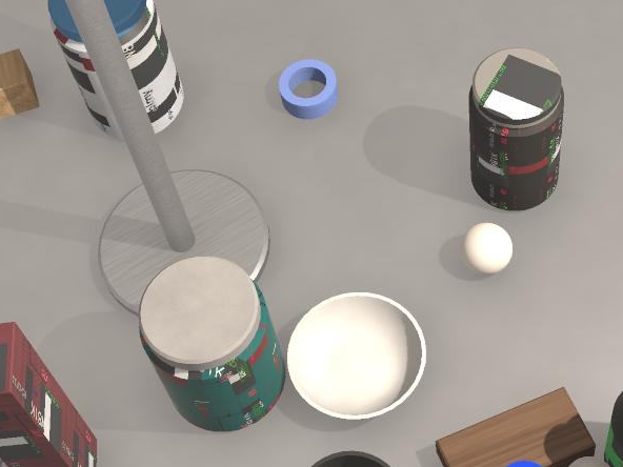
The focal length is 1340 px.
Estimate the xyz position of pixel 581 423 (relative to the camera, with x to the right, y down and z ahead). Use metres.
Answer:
(0.188, 0.133, 0.932)

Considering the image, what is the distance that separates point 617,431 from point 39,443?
14.79 inches

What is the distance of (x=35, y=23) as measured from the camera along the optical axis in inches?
47.51

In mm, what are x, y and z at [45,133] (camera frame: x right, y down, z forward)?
(-227, -86, 1144)

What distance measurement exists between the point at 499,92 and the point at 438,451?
0.26 meters

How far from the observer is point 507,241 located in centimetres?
100.3

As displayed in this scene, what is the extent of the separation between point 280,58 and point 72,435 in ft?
1.30

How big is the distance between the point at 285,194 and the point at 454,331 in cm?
18.4

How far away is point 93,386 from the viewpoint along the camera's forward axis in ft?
3.34

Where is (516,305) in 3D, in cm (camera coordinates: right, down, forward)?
(15.5, 5.5, 101.0)

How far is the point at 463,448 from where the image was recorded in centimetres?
93.3

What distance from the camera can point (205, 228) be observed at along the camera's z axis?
3.480 ft

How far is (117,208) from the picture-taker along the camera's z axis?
1080 millimetres

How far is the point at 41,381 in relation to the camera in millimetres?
868

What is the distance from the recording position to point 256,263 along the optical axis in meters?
1.04

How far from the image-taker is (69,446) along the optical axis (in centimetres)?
91.8

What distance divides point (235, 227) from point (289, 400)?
0.493ft
